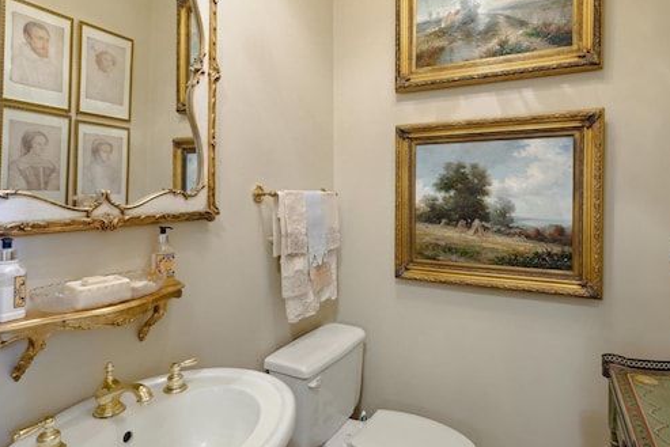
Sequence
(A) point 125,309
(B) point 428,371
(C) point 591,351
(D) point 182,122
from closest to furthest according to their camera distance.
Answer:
(A) point 125,309, (D) point 182,122, (C) point 591,351, (B) point 428,371

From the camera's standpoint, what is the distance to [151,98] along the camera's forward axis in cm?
113

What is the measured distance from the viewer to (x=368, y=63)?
1855 mm

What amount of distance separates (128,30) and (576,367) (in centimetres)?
190

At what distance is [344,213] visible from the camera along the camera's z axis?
1974 mm

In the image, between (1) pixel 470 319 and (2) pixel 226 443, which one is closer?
(2) pixel 226 443

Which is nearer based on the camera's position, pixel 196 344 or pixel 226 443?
pixel 226 443

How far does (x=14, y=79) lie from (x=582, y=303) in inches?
73.6

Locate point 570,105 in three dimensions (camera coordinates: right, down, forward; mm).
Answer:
(904, -456, 1463)

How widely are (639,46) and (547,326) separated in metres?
1.09

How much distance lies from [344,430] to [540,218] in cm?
118

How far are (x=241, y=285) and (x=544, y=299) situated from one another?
1.18m

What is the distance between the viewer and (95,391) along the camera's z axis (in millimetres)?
1022

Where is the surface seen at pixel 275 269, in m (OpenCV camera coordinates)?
(-0.24, 0.18, 1.62)

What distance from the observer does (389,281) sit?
1897mm

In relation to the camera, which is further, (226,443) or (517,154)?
(517,154)

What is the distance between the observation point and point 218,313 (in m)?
1.39

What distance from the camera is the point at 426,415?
6.05 ft

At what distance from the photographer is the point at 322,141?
1.88m

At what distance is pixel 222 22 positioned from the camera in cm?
132

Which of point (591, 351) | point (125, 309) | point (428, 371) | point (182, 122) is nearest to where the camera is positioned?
point (125, 309)

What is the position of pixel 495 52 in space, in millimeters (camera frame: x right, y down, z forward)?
(663, -708, 1562)

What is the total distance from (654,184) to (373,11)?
4.52ft
